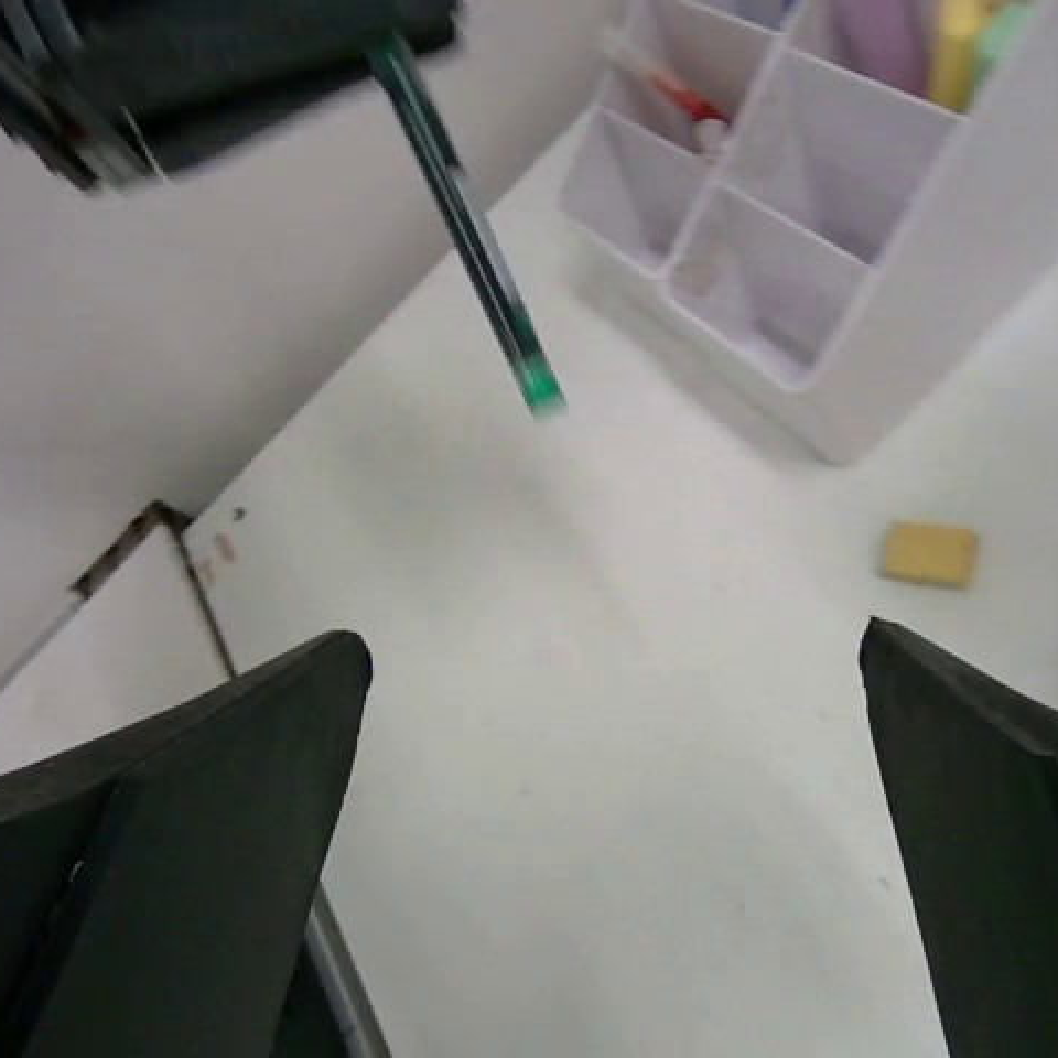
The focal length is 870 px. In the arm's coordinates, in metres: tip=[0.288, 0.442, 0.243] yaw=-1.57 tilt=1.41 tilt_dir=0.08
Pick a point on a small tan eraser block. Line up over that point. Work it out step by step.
Small tan eraser block: at (926, 552)
Going straight down, the gripper lands at: (894, 844)
Gap right in the image ≈ 0.032 m
Gap up in the image ≈ 0.105 m
Image right, in the arm's axes = (cos(yaw), sin(yaw)) = (cos(-1.57), sin(-1.57)) = (0.001, -1.000)
Image up, in the arm's axes = (-sin(yaw), cos(yaw)) = (1.000, 0.001)
Move = gap right · image right + gap up · image up = 0.032 · (0.001, -1.000) + 0.105 · (1.000, 0.001) = (0.105, -0.032) m
Target = tip + move = (0.288, 0.442) + (0.105, -0.032) = (0.393, 0.410) m
Distance to move = √(0.105² + (-0.032)²) = 0.110 m
Lined up before moving (within 0.02 m)? 0.110 ≥ 0.02, so no
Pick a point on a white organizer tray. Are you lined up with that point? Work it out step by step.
White organizer tray: at (867, 225)
Going straight down, the gripper lands at: (894, 844)
Gap right in the image ≈ 0.036 m, ignoring height (the point only appears left of the landing spot because of the viewpoint)
Gap up in the image ≈ 0.255 m
Image right, in the arm's axes = (cos(yaw), sin(yaw)) = (cos(-1.57), sin(-1.57)) = (0.001, -1.000)
Image up, in the arm's axes = (-sin(yaw), cos(yaw)) = (1.000, 0.001)
Move = gap right · image right + gap up · image up = 0.036 · (0.001, -1.000) + 0.255 · (1.000, 0.001) = (0.255, -0.036) m
Target = tip + move = (0.288, 0.442) + (0.255, -0.036) = (0.543, 0.406) m
Distance to move = √(0.255² + (-0.036)²) = 0.258 m
Lined up (within 0.02 m)? 0.258 ≥ 0.02, so no
